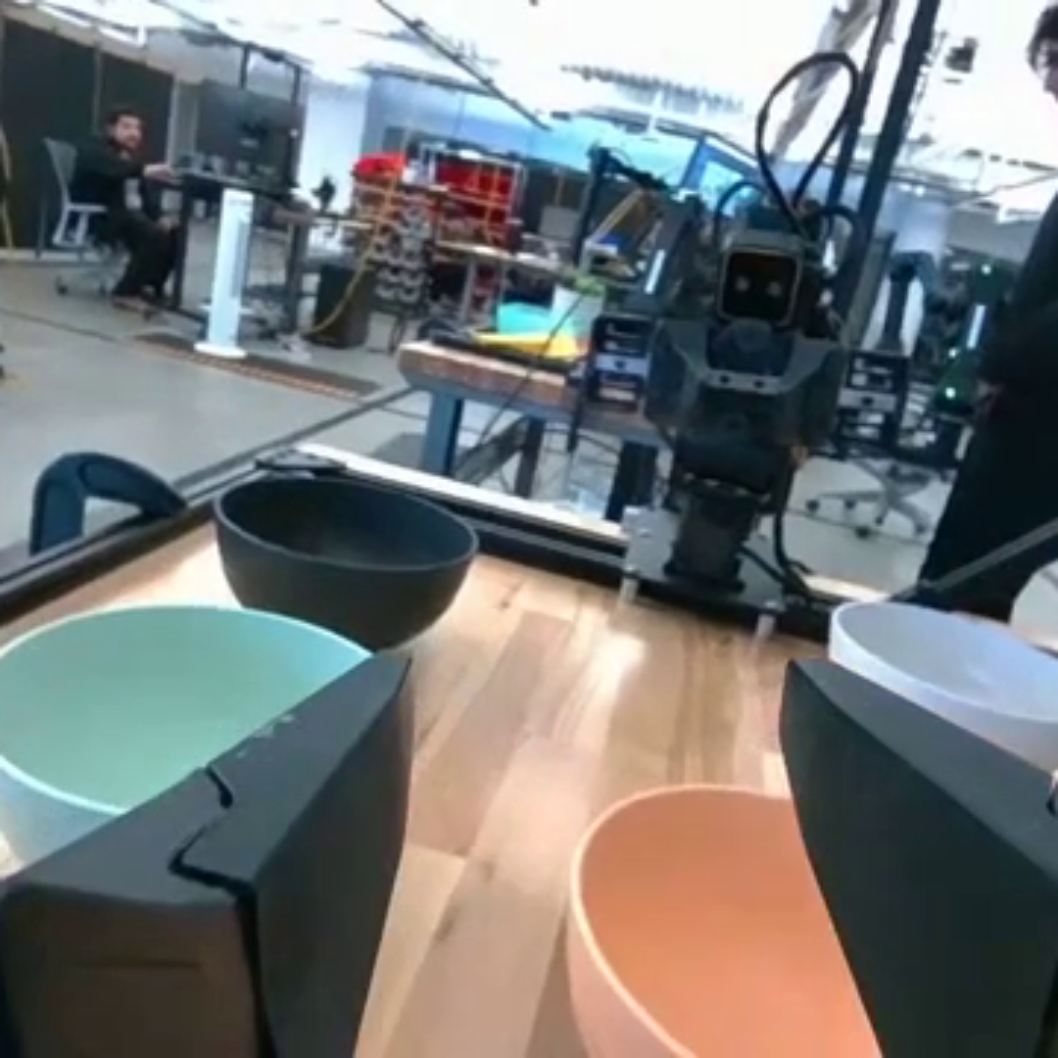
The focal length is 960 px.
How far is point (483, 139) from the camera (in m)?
4.840
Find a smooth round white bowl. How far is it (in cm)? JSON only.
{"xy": [950, 662], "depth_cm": 60.9}
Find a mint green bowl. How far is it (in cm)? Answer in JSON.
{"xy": [121, 692], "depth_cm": 38.3}
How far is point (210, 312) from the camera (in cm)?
495.8
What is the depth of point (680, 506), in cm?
77.3
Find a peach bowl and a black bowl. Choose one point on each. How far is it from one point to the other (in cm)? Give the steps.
Peach bowl: at (709, 971), depth ~ 33.6 cm
Black bowl: at (310, 574), depth ~ 48.4 cm
Gap in the image plane ~ 22.1 cm
Depth gap = 48.4 - 33.6 = 14.8 cm
Straight-line distance = sqrt(gap in the image plane**2 + depth gap**2) = sqrt(22.1**2 + 14.8**2) = 26.6 cm
